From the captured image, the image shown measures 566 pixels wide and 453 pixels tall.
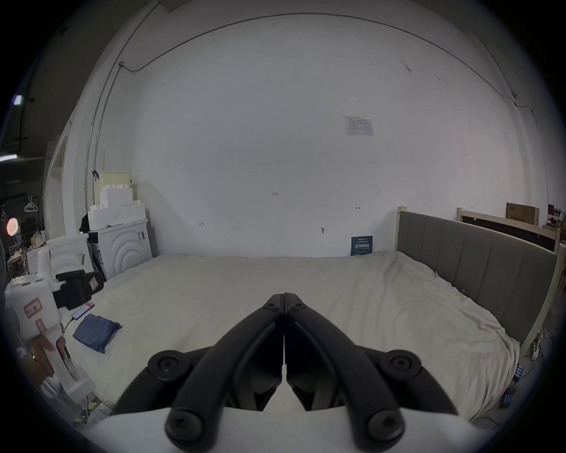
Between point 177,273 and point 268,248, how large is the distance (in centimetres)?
68.5

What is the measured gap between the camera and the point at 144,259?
3.900 ft

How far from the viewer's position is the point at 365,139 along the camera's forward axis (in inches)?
41.97

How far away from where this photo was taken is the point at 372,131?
1043 millimetres

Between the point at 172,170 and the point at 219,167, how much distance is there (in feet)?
1.690

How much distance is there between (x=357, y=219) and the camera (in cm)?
117.4

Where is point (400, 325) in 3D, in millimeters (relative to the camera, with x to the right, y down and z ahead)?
(385, 323, 398)

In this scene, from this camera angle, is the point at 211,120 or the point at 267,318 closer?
the point at 267,318

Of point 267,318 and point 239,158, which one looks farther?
point 239,158

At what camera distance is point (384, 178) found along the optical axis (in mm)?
1097

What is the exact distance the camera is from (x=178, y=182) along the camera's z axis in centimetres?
128.4

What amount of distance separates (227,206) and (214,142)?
1.794ft

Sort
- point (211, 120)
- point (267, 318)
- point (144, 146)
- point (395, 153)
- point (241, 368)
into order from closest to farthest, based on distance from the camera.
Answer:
point (241, 368), point (267, 318), point (395, 153), point (211, 120), point (144, 146)

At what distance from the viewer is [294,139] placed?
112.9 cm

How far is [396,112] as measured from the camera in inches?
38.19

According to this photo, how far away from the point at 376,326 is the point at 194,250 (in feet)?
4.749

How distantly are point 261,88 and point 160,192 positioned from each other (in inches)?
51.61

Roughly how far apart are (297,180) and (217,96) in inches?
41.66

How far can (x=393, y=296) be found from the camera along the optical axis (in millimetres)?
549

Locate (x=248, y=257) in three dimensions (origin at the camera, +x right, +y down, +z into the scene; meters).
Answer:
(-0.252, 0.232, 1.223)

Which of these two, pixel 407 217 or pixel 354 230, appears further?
pixel 354 230

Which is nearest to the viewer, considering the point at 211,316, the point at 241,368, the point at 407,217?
the point at 241,368

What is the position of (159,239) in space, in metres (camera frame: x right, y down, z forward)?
(-1.248, 0.130, 1.408)
